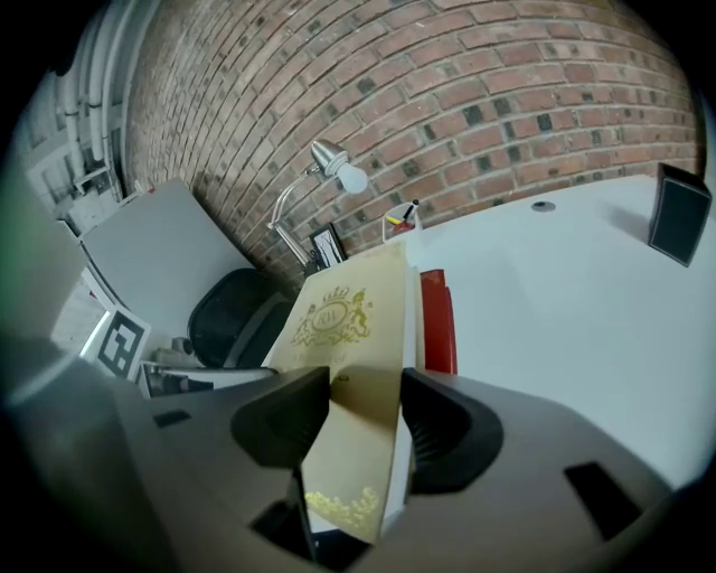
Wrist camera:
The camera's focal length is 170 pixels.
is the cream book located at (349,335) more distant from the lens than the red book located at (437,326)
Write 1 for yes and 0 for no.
0

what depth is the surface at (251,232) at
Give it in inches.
About 25.8 in.

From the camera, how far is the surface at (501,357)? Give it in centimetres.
About 15.1 cm.

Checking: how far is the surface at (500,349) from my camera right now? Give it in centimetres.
About 15.8 cm.

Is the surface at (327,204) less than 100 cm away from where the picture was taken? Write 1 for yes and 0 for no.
1

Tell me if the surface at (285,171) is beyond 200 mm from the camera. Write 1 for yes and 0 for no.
1

